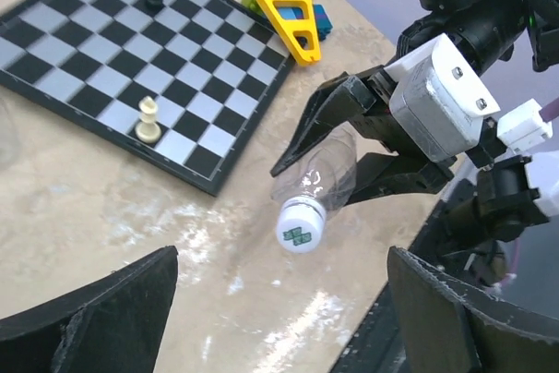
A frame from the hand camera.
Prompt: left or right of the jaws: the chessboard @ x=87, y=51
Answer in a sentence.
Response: Aligning the TCP with the chessboard @ x=87, y=51 requires a shift to the left.

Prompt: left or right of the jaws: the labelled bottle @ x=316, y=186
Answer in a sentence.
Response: Aligning the TCP with the labelled bottle @ x=316, y=186 requires a shift to the right.

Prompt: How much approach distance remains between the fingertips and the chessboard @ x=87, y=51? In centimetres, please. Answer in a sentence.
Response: Moving straight along its axis, the tool tip reaches the level of the chessboard @ x=87, y=51 after 33.6 cm.

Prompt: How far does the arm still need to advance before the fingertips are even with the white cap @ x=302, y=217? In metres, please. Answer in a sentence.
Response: Along the tool axis, the white cap @ x=302, y=217 sits beyond the tool tip by 0.056 m.

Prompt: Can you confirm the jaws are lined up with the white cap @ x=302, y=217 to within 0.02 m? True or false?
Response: False

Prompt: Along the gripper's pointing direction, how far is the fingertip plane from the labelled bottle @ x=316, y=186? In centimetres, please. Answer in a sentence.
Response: Moving straight along its axis, the tool tip reaches the level of the labelled bottle @ x=316, y=186 after 8.9 cm.

